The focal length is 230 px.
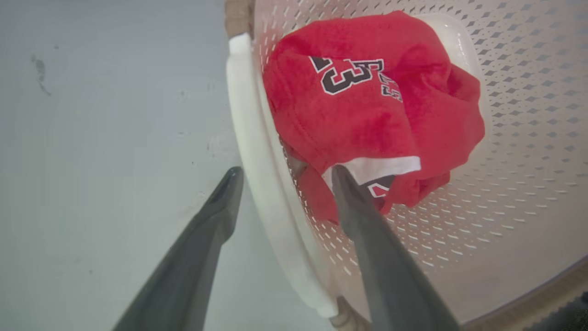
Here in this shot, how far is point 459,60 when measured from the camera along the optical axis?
0.966ft

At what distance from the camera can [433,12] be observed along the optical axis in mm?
291

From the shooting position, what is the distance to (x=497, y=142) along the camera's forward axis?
252 millimetres

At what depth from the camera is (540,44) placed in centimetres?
21.8

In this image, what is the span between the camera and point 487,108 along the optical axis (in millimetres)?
268

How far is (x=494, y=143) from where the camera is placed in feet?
0.842

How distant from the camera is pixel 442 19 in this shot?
11.52 inches
